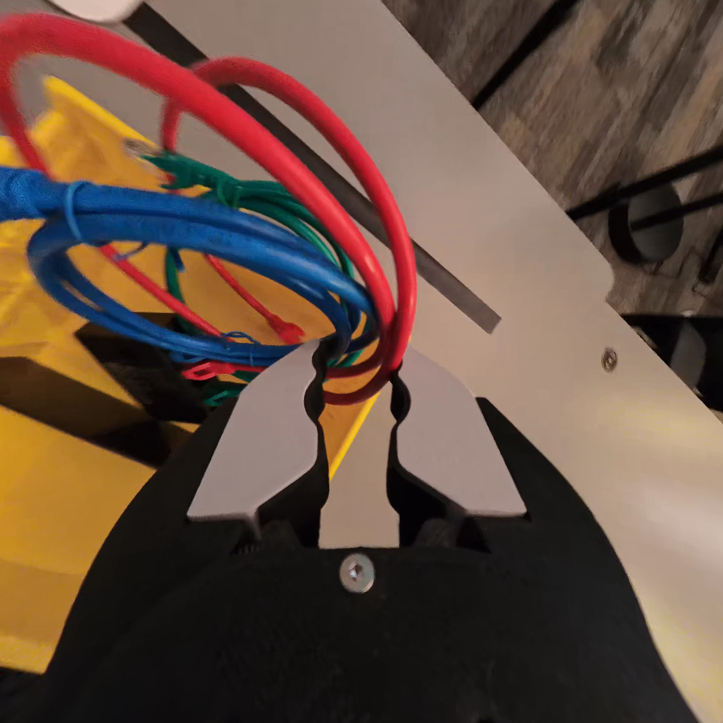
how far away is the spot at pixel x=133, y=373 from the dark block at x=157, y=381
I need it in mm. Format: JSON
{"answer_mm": 14}

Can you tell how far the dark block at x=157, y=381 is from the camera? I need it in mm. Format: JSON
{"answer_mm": 192}

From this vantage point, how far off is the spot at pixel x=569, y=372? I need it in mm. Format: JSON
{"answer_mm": 400}

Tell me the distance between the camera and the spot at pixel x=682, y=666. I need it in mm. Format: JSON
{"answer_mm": 525}

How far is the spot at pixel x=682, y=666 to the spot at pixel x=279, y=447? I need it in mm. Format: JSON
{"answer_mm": 888}

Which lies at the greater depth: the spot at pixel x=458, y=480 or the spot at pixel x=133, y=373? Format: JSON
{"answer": "spot at pixel x=133, y=373"}

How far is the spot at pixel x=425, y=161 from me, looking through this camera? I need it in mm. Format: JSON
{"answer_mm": 303}

